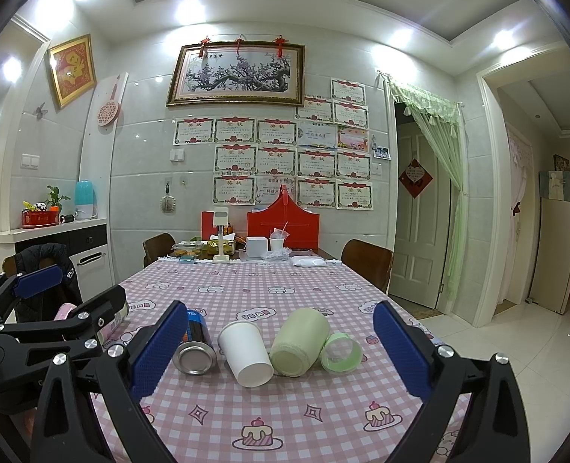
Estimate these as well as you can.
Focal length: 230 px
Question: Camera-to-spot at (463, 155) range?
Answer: about 1.62 m

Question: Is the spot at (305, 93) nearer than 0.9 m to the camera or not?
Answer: no

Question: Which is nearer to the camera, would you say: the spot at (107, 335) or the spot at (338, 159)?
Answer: the spot at (107, 335)

